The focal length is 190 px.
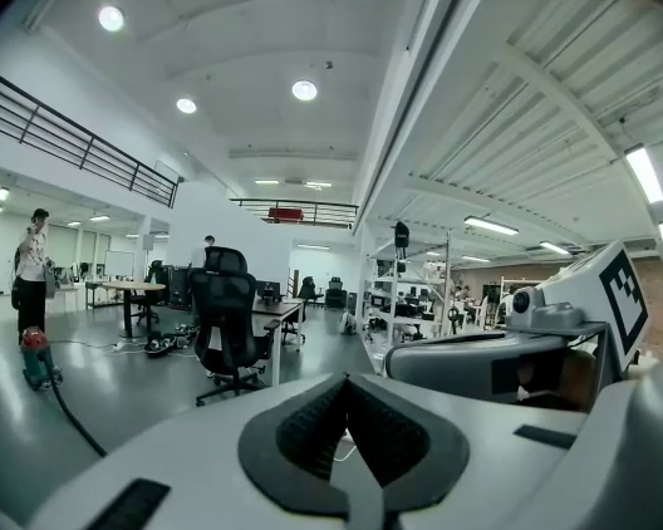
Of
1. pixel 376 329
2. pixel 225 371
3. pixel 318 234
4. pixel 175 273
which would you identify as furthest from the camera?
pixel 318 234

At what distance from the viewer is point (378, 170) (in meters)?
2.513

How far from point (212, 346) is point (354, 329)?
9.838 ft

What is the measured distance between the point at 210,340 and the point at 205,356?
116 mm

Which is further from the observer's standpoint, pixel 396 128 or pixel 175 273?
pixel 175 273

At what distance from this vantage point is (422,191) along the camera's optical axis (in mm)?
2425

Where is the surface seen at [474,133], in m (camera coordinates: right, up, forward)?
(1.426, 1.391, 1.460)

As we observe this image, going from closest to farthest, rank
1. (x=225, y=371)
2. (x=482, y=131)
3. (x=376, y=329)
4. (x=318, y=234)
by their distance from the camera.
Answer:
(x=225, y=371), (x=482, y=131), (x=376, y=329), (x=318, y=234)

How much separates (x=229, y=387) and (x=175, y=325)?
2629 millimetres

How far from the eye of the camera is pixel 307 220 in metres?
6.972

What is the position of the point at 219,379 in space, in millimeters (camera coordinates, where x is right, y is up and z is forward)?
(-1086, -1066, 1483)

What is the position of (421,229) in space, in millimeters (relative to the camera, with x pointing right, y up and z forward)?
(2168, 900, 4325)

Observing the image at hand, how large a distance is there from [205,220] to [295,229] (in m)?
2.818

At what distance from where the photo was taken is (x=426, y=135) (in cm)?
135.6

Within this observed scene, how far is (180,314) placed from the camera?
144.91 inches

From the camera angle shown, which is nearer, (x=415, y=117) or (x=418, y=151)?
(x=415, y=117)

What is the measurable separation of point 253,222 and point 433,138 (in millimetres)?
4767

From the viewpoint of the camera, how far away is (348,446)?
916mm

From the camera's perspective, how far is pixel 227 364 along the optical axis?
107.2 centimetres

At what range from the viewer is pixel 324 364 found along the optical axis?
87.73 inches

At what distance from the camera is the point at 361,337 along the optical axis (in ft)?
11.622

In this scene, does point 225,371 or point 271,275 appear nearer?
point 225,371

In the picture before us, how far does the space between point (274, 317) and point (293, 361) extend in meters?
1.043
